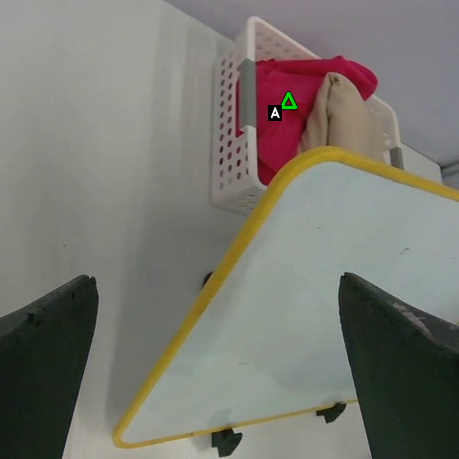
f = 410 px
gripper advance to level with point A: 325 millimetres
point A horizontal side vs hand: right
